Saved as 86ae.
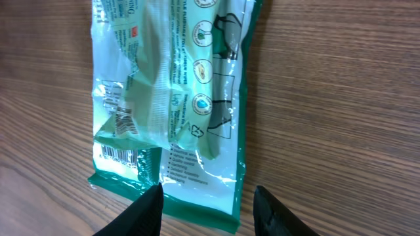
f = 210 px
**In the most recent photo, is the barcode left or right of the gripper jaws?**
left

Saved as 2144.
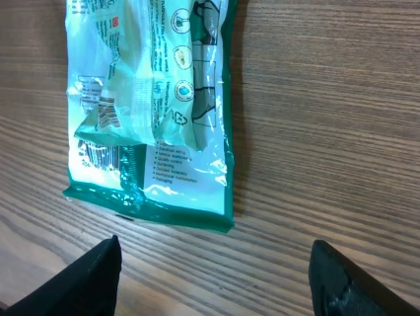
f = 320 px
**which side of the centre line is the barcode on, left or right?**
left

